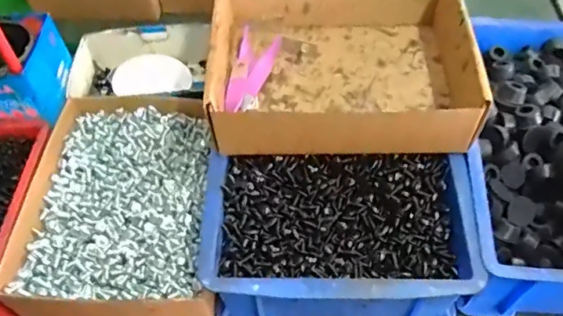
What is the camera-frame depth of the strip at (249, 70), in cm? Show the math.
Edge pixels: (248, 28), (225, 110)
Actual size across the view ~ 7.8 cm
Size in pixels = sqrt((248 - 225)**2 + (110 - 28)**2) = 85 px
Focal length ~ 490 px
Depth = focal length * actual size / size in pixels = 490 * 7.8 / 85 = 45.0 cm
